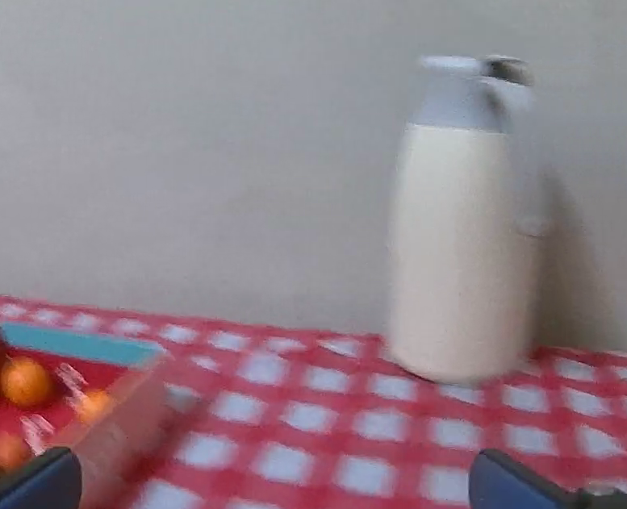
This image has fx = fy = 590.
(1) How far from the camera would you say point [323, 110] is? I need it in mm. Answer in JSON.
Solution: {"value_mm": 586}
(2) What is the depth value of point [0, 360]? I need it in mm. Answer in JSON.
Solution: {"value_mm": 449}
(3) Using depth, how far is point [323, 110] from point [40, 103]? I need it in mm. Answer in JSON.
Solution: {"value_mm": 343}
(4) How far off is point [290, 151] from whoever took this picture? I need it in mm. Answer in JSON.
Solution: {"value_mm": 604}
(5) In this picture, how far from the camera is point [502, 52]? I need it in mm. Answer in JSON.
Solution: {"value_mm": 530}
